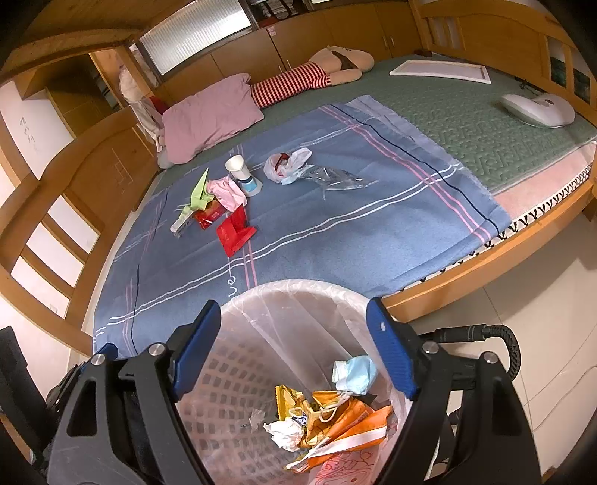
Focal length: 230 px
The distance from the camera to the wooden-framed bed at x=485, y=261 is 0.251 metres.
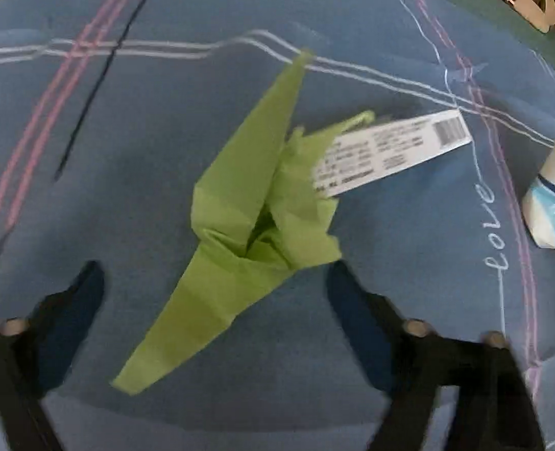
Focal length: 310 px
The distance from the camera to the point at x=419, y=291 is 0.154 metres.
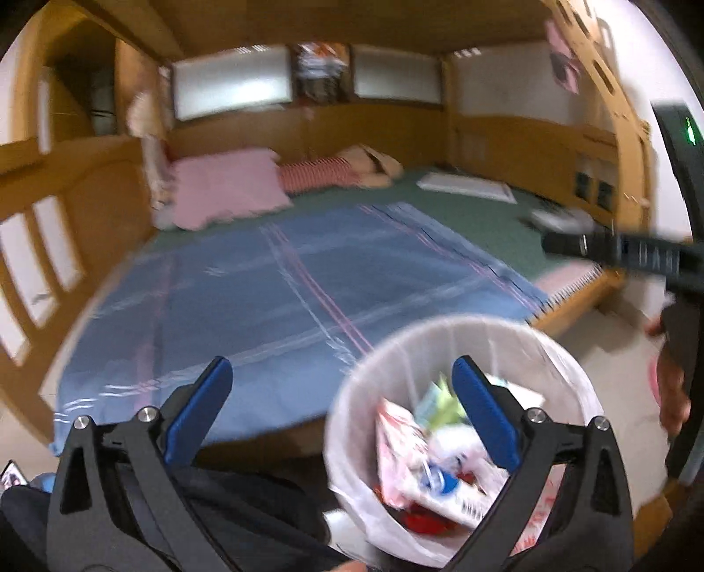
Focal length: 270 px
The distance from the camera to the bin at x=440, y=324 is 0.314 metres.
